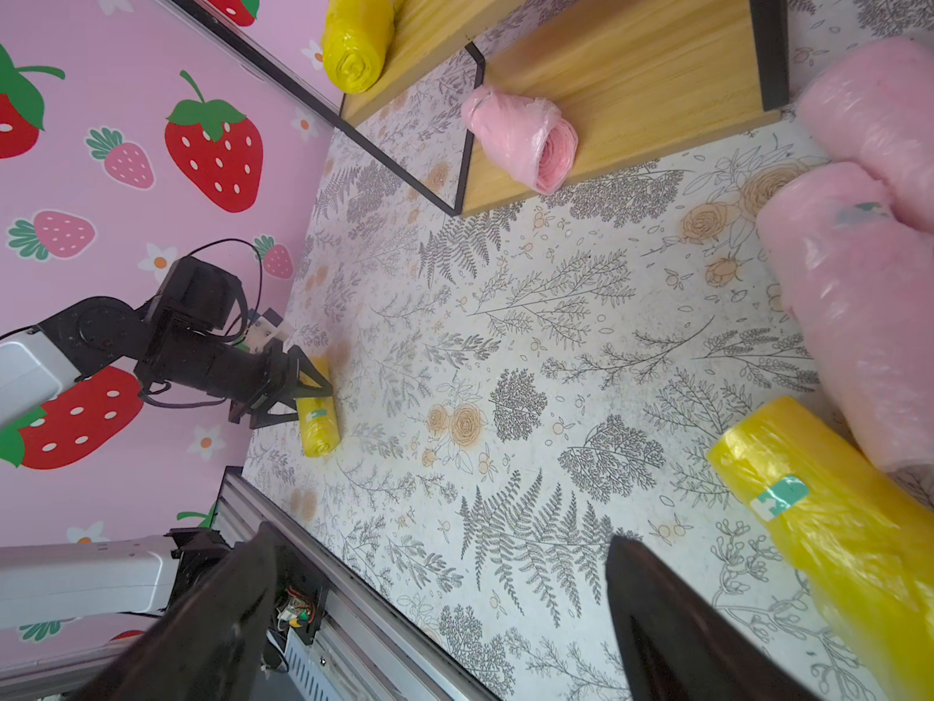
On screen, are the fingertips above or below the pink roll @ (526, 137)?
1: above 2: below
2
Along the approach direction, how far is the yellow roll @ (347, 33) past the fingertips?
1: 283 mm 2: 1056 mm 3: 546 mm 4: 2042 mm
1
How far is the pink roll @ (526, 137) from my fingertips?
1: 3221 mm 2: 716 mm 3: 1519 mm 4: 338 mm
4
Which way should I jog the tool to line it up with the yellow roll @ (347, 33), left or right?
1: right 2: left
2
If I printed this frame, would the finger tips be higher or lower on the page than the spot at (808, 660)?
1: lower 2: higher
2
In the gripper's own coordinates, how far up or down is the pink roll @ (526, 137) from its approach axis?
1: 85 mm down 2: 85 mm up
2
